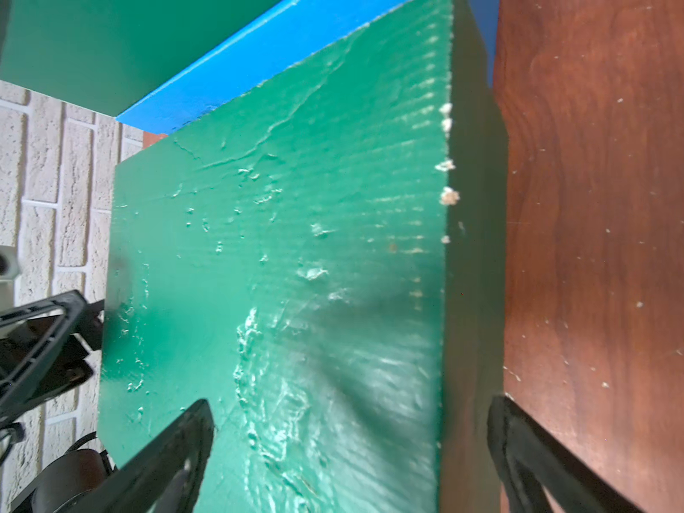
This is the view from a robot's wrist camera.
how far away is point (157, 156) from the camera in this shot
Roughly is fine.
22 cm
If you stretched a string from point (608, 453) straight to point (303, 456), how long would it be? Roughly is fine.
15 cm
which is nearer, point (603, 118) or point (393, 257)
point (393, 257)
Has point (83, 123) got more than 40 cm of space between it and the camera?
yes
In this picture, how far from the camera is point (601, 198)? Roughly is fine.
14 cm
Point (608, 453) — depth? Roughly is fine.
14 cm
How much distance lies between point (157, 156) and point (603, 118), point to point? Roughly is fine.
28 cm
